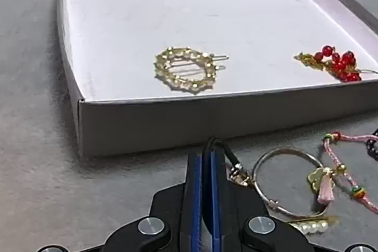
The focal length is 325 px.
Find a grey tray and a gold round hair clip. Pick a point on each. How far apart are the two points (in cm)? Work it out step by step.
Grey tray: pixel (250, 116), depth ≈ 15.9 cm
Gold round hair clip: pixel (186, 70), depth ≈ 20.4 cm
Difference in the image plane ≈ 4.2 cm
Depth difference = 20.4 − 15.9 = 4.5 cm
Total distance = √(difference in the image plane² + depth difference²) = √(4.2² + 4.5²) = 6.2 cm
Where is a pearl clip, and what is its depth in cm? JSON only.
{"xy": [313, 226], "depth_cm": 14.0}
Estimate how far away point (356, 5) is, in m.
0.327
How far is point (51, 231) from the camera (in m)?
0.109
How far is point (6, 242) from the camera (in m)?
0.098
